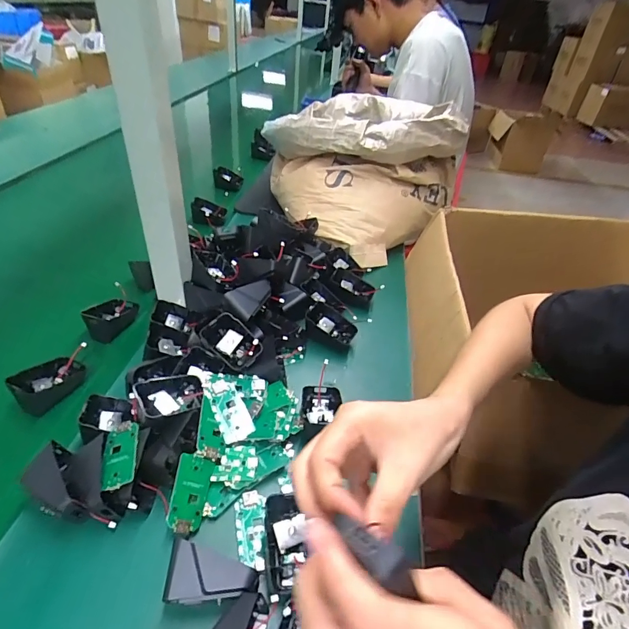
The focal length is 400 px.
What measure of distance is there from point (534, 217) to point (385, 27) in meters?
0.781

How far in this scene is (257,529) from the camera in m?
0.345

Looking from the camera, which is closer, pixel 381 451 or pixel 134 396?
pixel 381 451

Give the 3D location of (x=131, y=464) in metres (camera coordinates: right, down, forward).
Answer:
(-0.158, 0.130, 0.341)

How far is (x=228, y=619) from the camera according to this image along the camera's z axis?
0.890 ft

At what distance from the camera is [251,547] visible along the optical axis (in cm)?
33.6

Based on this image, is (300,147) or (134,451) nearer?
(134,451)

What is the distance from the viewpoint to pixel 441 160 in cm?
74.9

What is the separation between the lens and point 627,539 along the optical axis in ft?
0.719

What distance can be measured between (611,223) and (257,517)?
69.1 centimetres

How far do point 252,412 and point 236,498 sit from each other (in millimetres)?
82

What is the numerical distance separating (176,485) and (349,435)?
7.68 inches

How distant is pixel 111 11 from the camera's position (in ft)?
1.112

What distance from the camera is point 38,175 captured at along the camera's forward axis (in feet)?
3.094

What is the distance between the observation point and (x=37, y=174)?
941 millimetres

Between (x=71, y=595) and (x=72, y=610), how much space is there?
0.010 meters

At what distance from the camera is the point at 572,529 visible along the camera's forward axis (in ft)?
0.800

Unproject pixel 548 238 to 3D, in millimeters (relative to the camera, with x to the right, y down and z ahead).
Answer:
(394, -128, 667)

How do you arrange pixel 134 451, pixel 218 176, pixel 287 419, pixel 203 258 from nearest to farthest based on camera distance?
pixel 134 451 < pixel 287 419 < pixel 203 258 < pixel 218 176

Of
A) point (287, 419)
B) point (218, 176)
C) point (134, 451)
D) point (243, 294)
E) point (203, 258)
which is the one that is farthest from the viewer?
point (218, 176)

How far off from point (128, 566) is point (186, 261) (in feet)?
1.089

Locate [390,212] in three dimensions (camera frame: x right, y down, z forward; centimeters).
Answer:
(14.0, -18.7, 72.7)

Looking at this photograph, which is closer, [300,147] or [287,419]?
[287,419]
